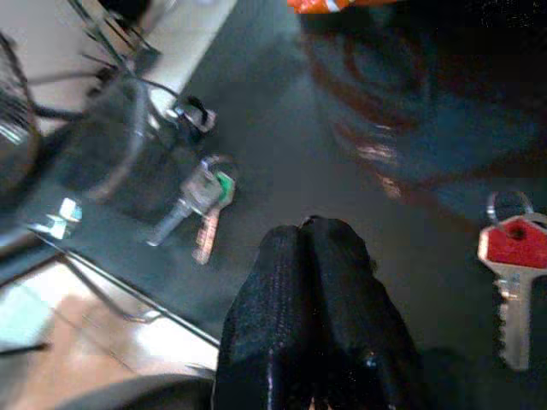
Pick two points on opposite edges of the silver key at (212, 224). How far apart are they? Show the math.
Physical size ≈ 4.7 cm
Edge pixels: (199, 263), (229, 177)
Size in the image = √((229 − 199)² + (263 − 177)²) = 91 px
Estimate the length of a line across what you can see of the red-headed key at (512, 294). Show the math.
Physical size ≈ 4.9 cm
Edge pixels: (512, 218), (512, 367)
Size in the image = 367 − 218 = 149 px
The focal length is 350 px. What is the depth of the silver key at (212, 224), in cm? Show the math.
Distance = focal length × physical size ÷ size in the image = 350 × 4.7 ÷ 91 = 18.1 cm
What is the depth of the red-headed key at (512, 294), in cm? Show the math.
Distance = focal length × physical size ÷ size in the image = 350 × 4.9 ÷ 149 = 11.5 cm
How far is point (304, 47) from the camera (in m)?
0.212
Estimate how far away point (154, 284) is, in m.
0.181
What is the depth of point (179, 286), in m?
0.174
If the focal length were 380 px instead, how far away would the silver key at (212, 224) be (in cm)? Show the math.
Distance = focal length × physical size ÷ size in the image = 380 × 4.7 ÷ 91 = 19.6 cm
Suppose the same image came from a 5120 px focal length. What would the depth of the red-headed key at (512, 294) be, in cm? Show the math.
Distance = focal length × physical size ÷ size in the image = 5120 × 4.9 ÷ 149 = 168.4 cm
